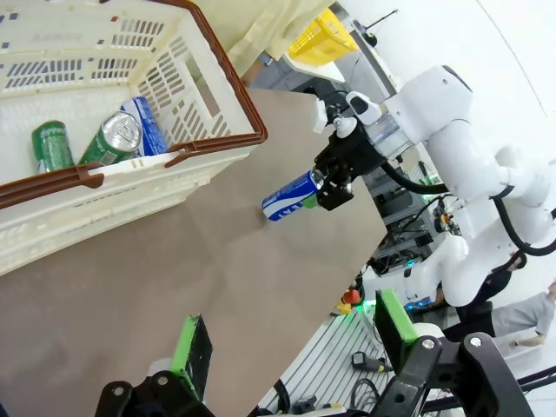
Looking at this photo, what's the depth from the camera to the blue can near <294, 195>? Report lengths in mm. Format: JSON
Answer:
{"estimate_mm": 542}
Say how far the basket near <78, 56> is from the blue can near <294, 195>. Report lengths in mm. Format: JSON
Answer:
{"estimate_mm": 419}
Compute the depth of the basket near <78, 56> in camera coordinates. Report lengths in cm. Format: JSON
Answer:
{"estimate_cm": 33.4}
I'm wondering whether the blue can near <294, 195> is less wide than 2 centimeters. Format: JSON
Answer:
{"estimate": false}
